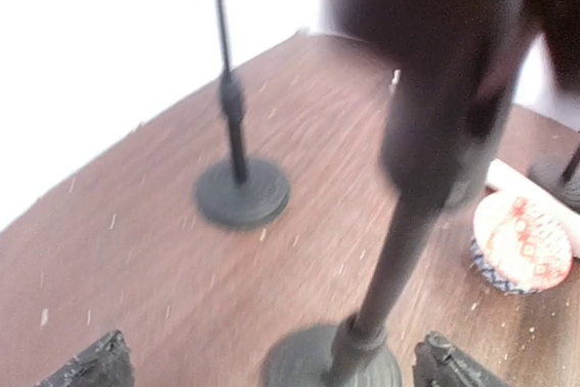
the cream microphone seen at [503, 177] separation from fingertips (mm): 403
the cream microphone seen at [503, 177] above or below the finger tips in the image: above
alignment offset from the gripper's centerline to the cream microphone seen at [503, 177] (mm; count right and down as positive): (289, 65)
